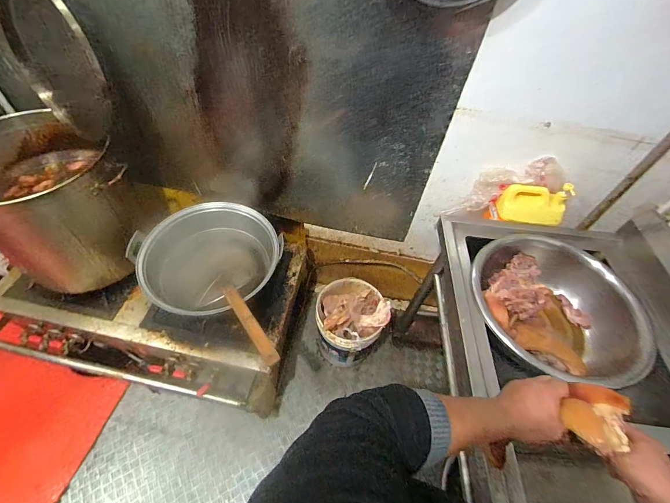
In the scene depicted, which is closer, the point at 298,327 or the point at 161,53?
the point at 161,53

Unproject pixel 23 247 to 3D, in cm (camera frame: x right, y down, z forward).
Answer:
(-105.7, -1.6, 105.7)

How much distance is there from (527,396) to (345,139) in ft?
3.04

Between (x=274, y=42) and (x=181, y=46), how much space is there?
1.018 ft

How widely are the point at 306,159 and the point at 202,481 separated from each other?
4.340ft

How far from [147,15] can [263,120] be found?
16.86 inches

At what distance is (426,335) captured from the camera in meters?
1.60

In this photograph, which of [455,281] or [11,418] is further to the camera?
[11,418]

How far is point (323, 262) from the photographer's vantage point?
1647 mm

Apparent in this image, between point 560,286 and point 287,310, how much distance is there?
96.2cm

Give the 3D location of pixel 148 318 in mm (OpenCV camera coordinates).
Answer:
(-731, 259, 1248)

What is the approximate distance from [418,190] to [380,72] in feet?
1.46

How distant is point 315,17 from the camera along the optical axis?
0.83m

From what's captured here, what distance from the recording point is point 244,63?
93.8cm

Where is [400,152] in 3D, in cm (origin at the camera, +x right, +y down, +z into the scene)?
(21.4, -33.1, 107.0)

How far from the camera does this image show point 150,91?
1102 mm

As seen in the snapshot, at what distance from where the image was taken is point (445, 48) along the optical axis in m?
0.80

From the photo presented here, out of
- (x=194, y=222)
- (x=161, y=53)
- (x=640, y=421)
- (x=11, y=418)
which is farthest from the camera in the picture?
(x=11, y=418)

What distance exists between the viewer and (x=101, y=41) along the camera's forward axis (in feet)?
3.22

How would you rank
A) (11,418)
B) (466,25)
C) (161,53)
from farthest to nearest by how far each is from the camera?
(11,418)
(161,53)
(466,25)

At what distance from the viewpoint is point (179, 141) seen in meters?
1.24

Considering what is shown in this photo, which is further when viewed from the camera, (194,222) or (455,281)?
(194,222)

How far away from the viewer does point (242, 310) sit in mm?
1065
